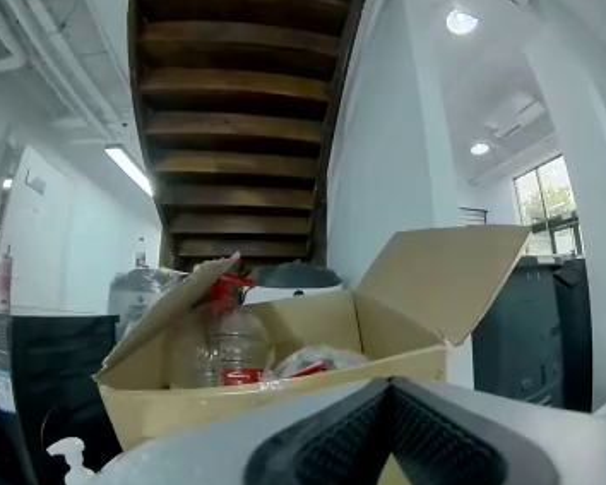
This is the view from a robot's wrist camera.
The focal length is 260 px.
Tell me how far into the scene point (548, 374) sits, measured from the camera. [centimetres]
63.1 cm
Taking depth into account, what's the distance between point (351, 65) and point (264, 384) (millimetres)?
2003 mm
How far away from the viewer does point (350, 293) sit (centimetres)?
87.5 cm
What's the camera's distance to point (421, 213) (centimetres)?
72.3 cm
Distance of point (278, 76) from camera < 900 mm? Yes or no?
no
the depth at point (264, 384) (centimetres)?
30.4 cm
